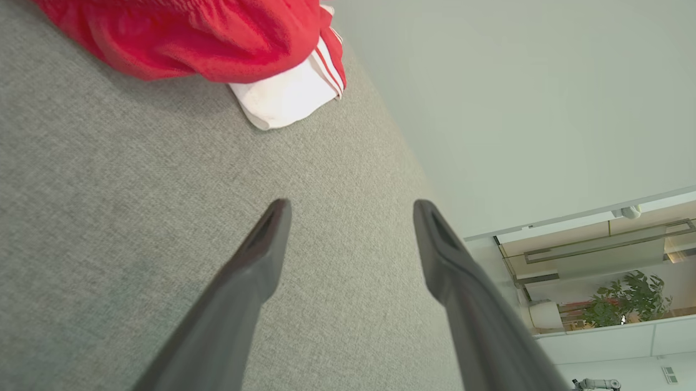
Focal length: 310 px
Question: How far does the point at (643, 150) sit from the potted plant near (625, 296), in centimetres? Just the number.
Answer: 386.7

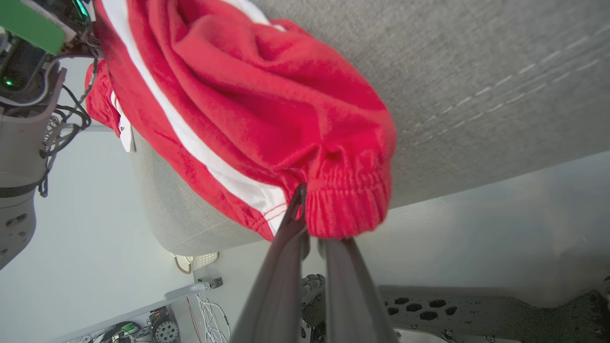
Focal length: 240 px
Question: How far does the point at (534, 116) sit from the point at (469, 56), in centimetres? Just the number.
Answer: 2.6

